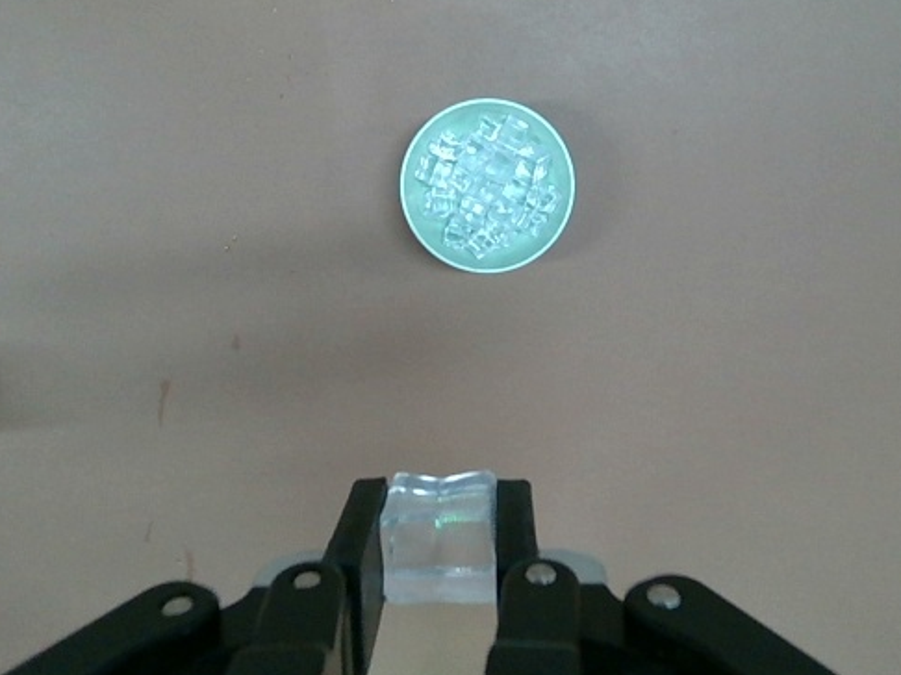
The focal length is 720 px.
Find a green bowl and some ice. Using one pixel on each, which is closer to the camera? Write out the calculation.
Green bowl: pixel (460, 119), depth ≈ 56.4 cm
Ice: pixel (436, 522), depth ≈ 15.1 cm
Depths: 15.1 < 56.4
Closer to the camera: ice
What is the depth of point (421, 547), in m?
0.152
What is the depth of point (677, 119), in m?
0.592
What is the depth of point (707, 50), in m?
0.581
